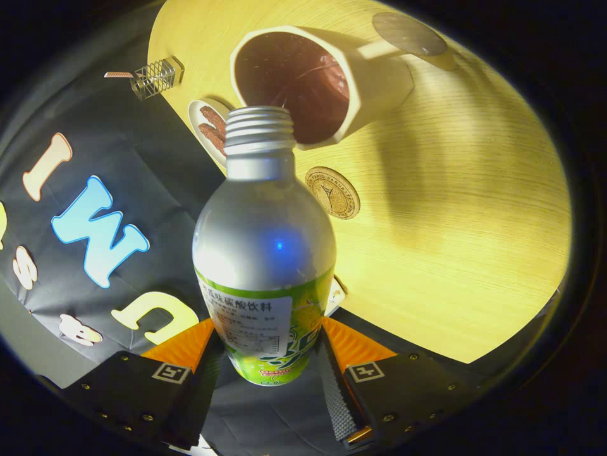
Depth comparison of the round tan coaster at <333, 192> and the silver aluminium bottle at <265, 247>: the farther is the round tan coaster.
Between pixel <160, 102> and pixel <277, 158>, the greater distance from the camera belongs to pixel <160, 102>.
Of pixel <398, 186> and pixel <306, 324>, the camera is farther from pixel <398, 186>.
